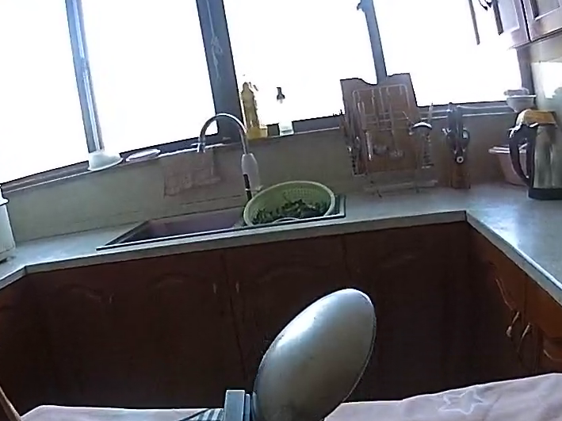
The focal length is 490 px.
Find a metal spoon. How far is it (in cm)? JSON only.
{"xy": [315, 361], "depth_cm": 10.0}
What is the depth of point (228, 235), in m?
1.428
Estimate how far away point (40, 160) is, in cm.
227.1
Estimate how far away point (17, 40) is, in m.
2.094
